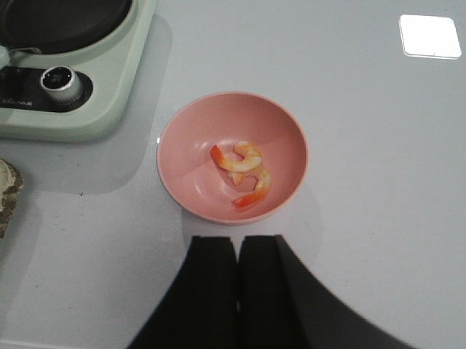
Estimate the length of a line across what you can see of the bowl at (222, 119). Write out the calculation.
Real size: about 13.2 cm
Edges: (156, 158), (307, 158)
Size in pixels = 307 - 156 = 151 px
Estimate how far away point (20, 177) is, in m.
0.336
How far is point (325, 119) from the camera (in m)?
0.401
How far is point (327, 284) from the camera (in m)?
0.319
